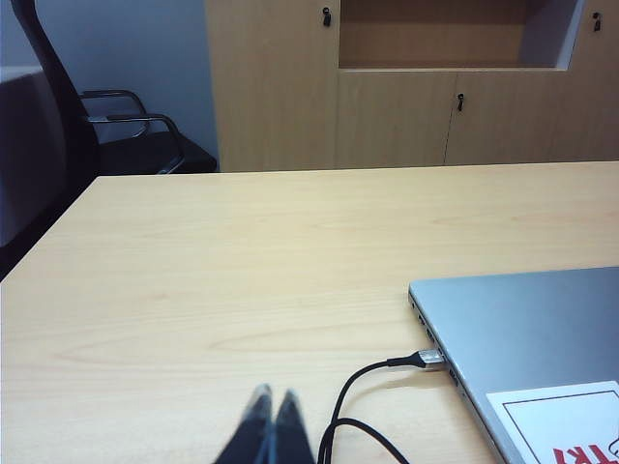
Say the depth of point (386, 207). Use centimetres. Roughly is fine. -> Roughly 60 centimetres from the viewpoint.
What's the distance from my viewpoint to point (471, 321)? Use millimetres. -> 342 millimetres.
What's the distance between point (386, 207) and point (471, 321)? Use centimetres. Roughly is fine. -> 27 centimetres or so.
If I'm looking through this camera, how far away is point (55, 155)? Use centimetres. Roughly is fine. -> Estimated at 201 centimetres.
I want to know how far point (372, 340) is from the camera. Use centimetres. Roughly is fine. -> 35 centimetres or so.
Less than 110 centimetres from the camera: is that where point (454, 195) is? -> yes
